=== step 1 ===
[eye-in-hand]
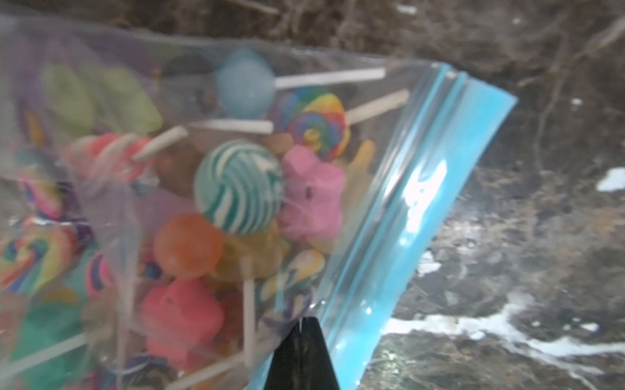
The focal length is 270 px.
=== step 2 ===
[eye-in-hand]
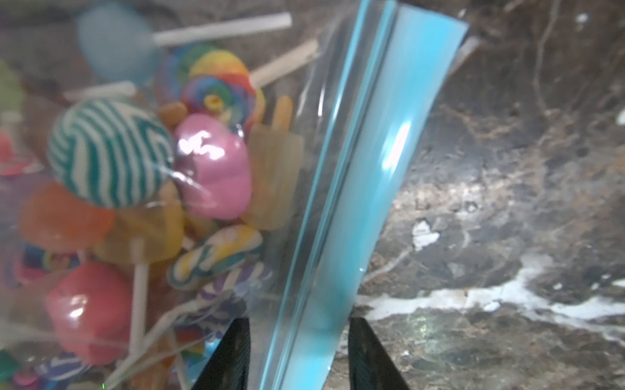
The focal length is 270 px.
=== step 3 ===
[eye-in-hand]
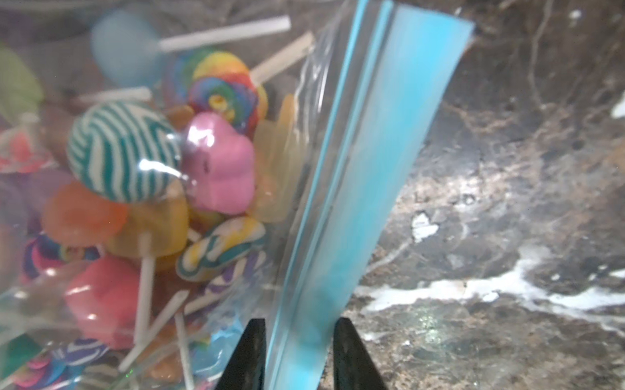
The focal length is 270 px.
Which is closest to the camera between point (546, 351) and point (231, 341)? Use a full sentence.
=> Of point (231, 341) and point (546, 351), the one nearer the lens is point (231, 341).
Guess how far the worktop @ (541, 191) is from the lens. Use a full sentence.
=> Judging by eye, the worktop @ (541, 191) is 0.087 meters from the camera.
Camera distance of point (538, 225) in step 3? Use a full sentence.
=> The distance between the lens and point (538, 225) in step 3 is 0.092 meters.
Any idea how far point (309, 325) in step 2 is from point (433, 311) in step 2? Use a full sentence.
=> The estimated distance from point (433, 311) in step 2 to point (309, 325) in step 2 is 0.046 meters.
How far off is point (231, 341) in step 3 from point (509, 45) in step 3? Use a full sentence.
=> As the crow flies, point (509, 45) in step 3 to point (231, 341) in step 3 is 0.114 meters.
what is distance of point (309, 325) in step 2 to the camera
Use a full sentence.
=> Seen from the camera, point (309, 325) in step 2 lies at a depth of 0.102 meters.
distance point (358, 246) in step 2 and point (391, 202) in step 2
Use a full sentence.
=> Taking depth into account, point (358, 246) in step 2 and point (391, 202) in step 2 are 0.017 meters apart.
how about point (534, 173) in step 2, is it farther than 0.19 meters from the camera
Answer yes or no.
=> no
